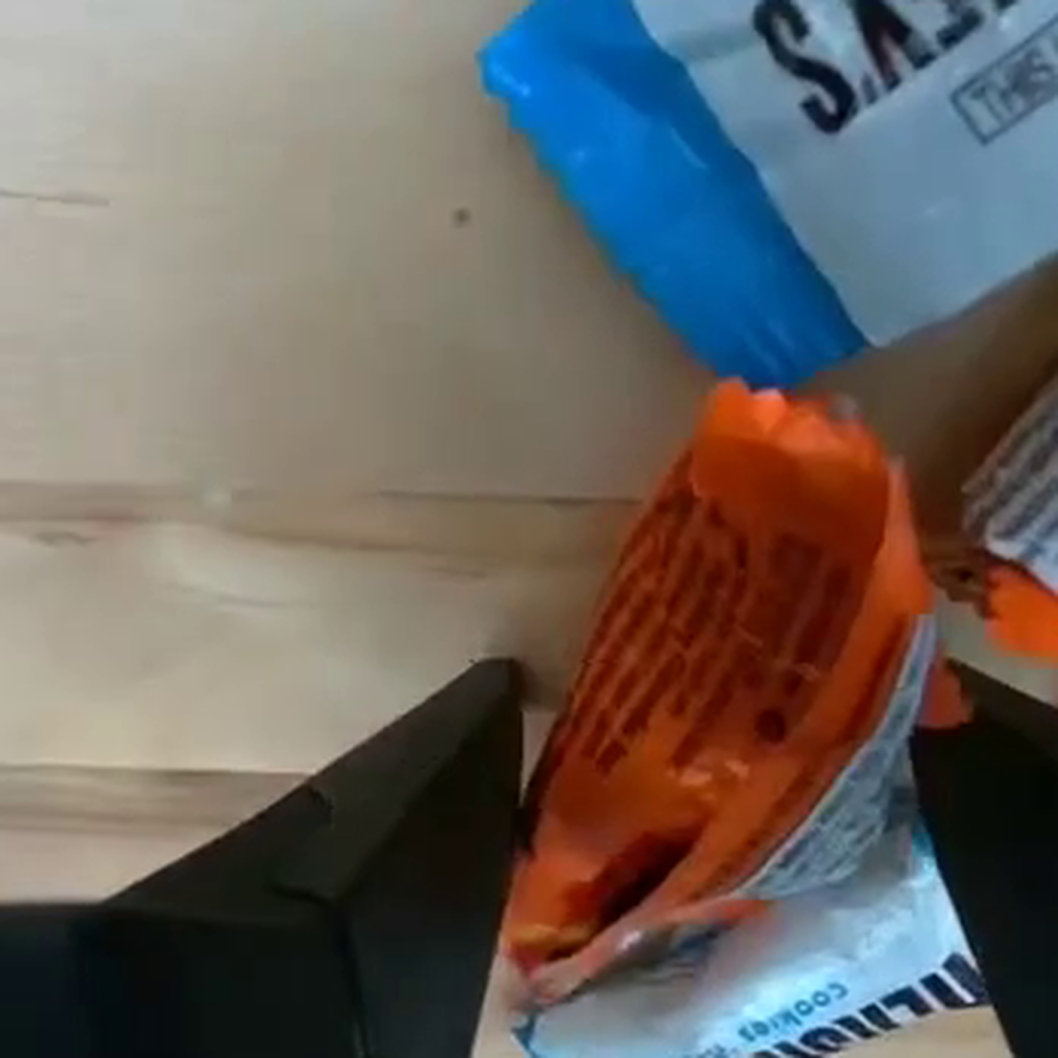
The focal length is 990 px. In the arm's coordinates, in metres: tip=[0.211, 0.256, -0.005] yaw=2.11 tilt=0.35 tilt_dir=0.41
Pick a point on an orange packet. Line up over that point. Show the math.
Orange packet: at (734, 667)
Where the gripper would land: (737, 697)
Gap right in the picture ≈ -0.002 m
Gap up in the picture ≈ 0.023 m
Picture right, in the arm's axes = (cos(yaw), sin(yaw)) = (cos(2.11), sin(2.11)) = (-0.513, 0.858)
Picture up, in the arm's axes = (-sin(yaw), cos(yaw)) = (-0.858, -0.513)
Move = gap right × picture right + gap up × picture up = -0.002 × (-0.513, 0.858) + 0.023 × (-0.858, -0.513) = (-0.019, -0.014) m
Goal = tip + move = (0.211, 0.256) + (-0.019, -0.014) = (0.192, 0.242) m
Length of the move = √((-0.019)² + (-0.014)²) = 0.024 m
Lined up already (within 0.02 m)? 0.024 ≥ 0.02, so no
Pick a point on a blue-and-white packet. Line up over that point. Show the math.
Blue-and-white packet: at (925, 104)
Where the gripper would land: (737, 697)
Gap right in the picture ≈ 0.007 m
Gap up in the picture ≈ 0.067 m
Picture right, in the arm's axes = (cos(yaw), sin(yaw)) = (cos(2.11), sin(2.11)) = (-0.513, 0.858)
Picture up, in the arm's axes = (-sin(yaw), cos(yaw)) = (-0.858, -0.513)
Move = gap right × picture right + gap up × picture up = 0.007 × (-0.513, 0.858) + 0.067 × (-0.858, -0.513) = (-0.061, -0.028) m
Goal = tip + move = (0.211, 0.256) + (-0.061, -0.028) = (0.150, 0.228) m
Length of the move = √((-0.061)² + (-0.028)²) = 0.067 m
Lined up already (within 0.02 m)? 0.067 ≥ 0.02, so no
